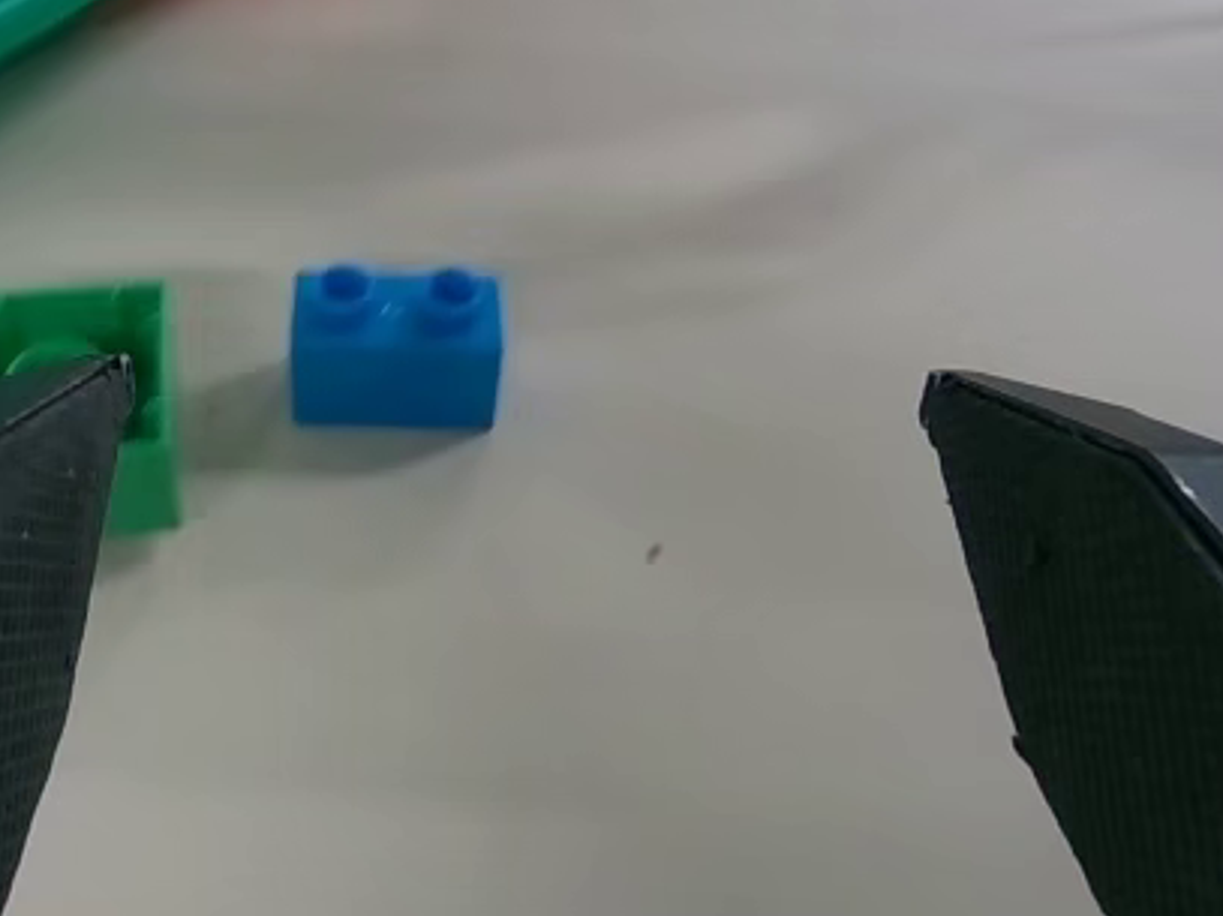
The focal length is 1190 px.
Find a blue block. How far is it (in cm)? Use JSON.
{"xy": [398, 352], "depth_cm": 17.1}
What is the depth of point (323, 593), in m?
0.162
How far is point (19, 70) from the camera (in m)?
0.243
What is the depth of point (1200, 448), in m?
0.075
